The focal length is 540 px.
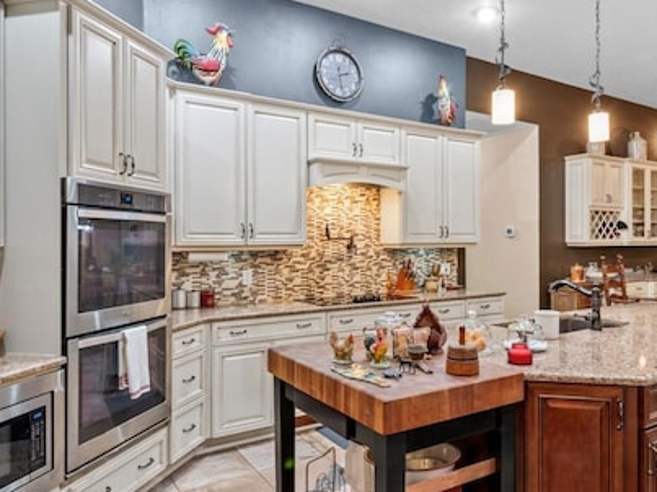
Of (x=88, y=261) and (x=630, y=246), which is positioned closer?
(x=88, y=261)

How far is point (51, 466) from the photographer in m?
2.37

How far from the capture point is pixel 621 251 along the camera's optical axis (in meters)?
6.56

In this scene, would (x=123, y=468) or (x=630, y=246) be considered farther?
(x=630, y=246)

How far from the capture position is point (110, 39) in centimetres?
270

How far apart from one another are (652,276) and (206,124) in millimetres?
5428

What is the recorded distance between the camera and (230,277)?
4.06 metres

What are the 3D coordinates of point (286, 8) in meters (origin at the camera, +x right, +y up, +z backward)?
(-0.31, 1.82, -4.18)

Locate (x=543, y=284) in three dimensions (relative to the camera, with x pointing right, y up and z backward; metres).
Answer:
(2.35, -0.42, -5.72)

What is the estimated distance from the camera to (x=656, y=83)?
19.5 feet

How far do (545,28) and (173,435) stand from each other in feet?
13.9

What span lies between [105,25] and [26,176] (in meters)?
0.81

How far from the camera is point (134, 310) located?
2.80 meters

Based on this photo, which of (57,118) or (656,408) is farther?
(57,118)

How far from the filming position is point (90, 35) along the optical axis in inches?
101

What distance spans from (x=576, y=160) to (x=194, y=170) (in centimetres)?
424

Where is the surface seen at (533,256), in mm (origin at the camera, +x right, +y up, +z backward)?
(2228, -115, -5690)

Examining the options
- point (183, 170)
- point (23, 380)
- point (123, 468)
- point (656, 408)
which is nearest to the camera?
point (656, 408)

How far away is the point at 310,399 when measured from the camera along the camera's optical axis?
6.85 feet

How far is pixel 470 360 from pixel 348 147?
263 centimetres

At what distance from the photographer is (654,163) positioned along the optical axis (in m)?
6.40

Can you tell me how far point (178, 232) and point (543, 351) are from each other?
2333 millimetres

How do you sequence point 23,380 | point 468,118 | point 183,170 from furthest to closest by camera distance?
point 468,118
point 183,170
point 23,380
